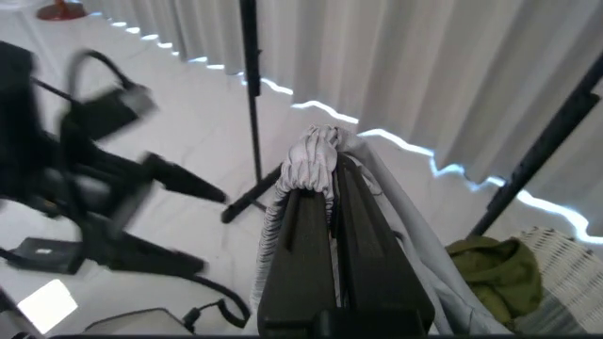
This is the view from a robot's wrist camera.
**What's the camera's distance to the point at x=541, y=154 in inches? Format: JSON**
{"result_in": 21.8}

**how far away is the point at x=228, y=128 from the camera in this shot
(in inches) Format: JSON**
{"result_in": 60.1}

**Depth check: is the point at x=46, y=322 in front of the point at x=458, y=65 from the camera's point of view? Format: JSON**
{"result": true}

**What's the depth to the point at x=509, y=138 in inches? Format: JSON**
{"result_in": 44.3}

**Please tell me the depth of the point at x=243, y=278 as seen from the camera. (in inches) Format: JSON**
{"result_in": 39.4}

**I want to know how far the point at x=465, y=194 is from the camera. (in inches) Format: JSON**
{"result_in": 50.2}

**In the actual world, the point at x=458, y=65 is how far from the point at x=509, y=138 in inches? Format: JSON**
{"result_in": 13.1}

